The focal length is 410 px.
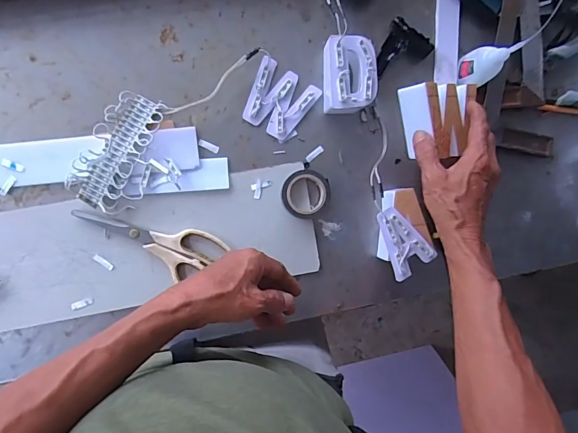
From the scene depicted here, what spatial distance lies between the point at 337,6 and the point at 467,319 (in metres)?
0.37

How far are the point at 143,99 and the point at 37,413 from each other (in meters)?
0.34

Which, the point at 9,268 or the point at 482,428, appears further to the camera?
the point at 9,268

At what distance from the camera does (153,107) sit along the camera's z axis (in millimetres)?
496

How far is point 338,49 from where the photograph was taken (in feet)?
1.56

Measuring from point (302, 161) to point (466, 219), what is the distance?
205 millimetres

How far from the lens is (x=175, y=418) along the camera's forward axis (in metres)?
0.29

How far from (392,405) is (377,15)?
0.98 metres

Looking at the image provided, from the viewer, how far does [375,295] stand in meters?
0.55

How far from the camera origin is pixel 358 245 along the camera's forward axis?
0.54 m

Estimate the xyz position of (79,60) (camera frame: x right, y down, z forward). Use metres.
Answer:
(-0.249, -0.185, 0.491)

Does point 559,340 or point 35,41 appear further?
point 559,340

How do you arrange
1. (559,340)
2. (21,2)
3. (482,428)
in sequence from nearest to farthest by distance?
(482,428)
(21,2)
(559,340)

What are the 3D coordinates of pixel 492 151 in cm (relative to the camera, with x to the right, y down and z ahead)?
(22.5, -7.2, 45.7)

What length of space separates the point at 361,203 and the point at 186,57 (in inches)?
11.18

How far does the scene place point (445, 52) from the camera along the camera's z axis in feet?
1.74

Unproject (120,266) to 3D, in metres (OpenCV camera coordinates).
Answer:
(-0.203, 0.060, 0.497)

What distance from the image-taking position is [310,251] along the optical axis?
525mm

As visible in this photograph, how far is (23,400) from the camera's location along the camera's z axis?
29.2 cm

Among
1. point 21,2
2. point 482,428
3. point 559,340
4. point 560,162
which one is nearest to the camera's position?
point 482,428

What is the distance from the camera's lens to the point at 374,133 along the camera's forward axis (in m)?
0.53

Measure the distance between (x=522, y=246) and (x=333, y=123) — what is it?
0.30 m

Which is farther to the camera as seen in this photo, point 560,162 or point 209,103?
point 560,162
